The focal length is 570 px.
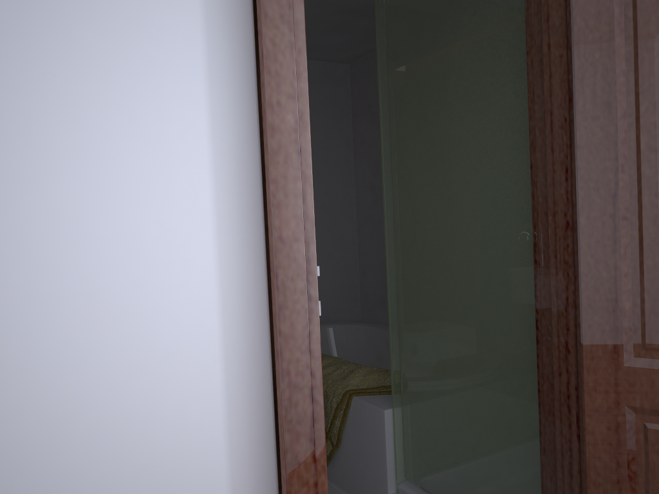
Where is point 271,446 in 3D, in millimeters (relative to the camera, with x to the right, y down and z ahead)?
(-99, 343, 979)

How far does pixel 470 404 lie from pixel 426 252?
53 cm

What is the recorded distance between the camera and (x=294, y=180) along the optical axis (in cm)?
94

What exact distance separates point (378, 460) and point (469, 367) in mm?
649

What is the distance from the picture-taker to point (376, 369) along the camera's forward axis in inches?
100

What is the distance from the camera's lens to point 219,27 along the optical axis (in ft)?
3.03

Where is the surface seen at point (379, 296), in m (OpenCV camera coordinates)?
(0.35, 0.35, 4.00)

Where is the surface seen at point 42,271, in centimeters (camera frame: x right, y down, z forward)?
(-40, 3, 80)

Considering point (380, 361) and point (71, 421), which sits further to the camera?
point (380, 361)

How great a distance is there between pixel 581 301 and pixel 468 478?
2.80 ft

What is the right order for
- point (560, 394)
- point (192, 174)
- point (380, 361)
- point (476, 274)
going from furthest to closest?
point (380, 361) → point (476, 274) → point (560, 394) → point (192, 174)

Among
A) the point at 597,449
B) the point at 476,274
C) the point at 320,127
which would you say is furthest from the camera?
the point at 320,127

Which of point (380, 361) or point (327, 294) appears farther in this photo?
point (327, 294)

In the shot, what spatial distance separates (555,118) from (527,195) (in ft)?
0.97

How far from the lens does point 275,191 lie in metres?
0.92

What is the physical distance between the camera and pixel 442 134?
1.89 m

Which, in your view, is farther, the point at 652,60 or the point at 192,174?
the point at 652,60

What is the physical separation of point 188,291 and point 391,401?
1.55m

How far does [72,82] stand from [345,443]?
78.8 inches

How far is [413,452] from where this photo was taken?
2.13 m

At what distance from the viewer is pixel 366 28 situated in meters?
3.40

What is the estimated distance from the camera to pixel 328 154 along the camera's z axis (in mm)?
4075

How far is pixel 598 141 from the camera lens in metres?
1.26
